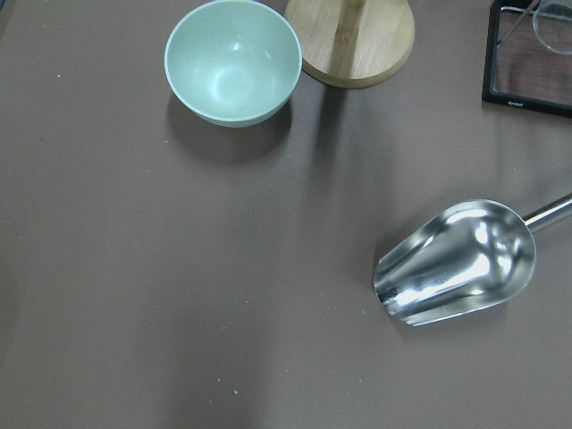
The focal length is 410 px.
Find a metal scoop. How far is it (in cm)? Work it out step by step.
Location: (467, 261)
Edges: (462, 203), (491, 305)
Size in pixels = √((491 - 462)² + (305 - 203)²) = 106 px
True size ≈ 9.8 cm
Depth = focal length · true size / size in pixels = 410 · 9.8 / 106 = 37.9 cm
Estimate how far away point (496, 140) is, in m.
0.45
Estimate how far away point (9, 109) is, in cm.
44.9
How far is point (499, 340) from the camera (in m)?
0.40
